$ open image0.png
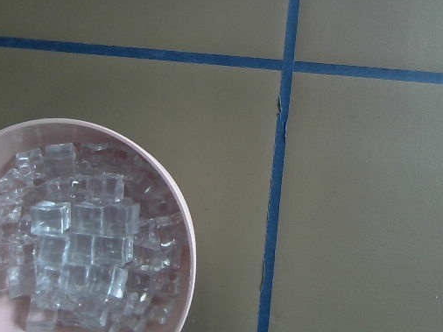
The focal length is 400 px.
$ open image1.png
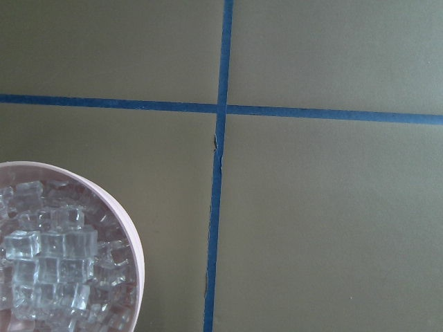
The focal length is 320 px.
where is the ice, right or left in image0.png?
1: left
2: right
1

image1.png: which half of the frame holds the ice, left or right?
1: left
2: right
1

